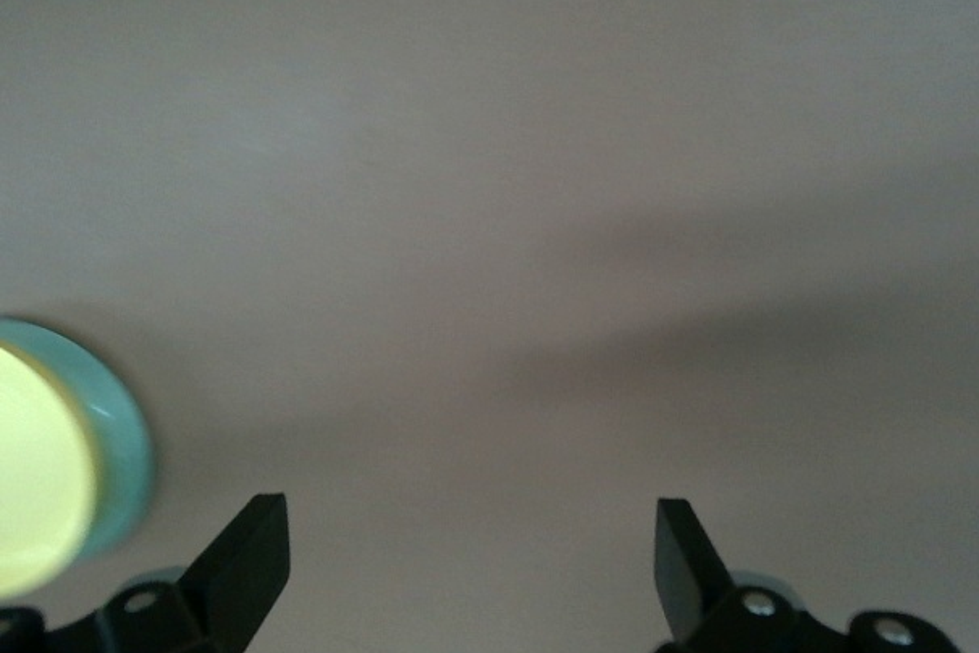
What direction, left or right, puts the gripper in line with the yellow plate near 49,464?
left
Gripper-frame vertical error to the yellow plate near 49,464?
7.5 centimetres down
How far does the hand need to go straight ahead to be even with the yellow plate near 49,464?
21.2 centimetres
